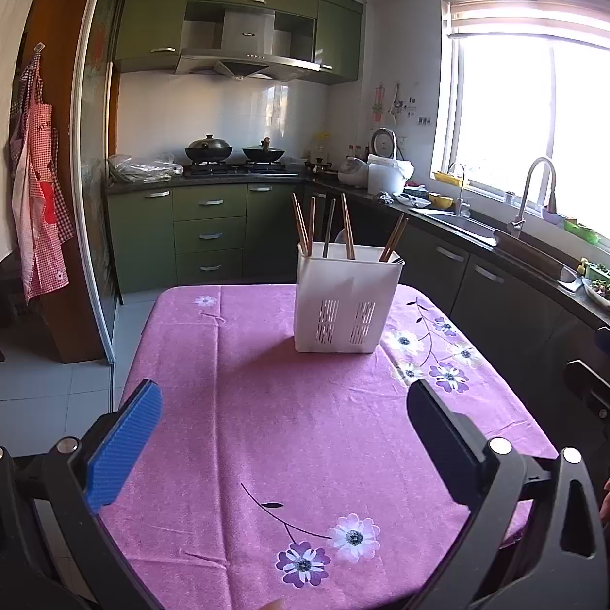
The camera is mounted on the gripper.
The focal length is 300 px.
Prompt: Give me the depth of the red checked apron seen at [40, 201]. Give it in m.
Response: about 0.804 meters

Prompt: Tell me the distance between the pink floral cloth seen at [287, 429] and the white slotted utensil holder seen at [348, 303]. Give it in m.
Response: about 0.189 meters

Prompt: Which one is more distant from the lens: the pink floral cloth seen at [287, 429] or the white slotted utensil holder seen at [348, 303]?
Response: the white slotted utensil holder

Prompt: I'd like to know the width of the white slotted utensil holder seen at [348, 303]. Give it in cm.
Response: about 13.9 centimeters

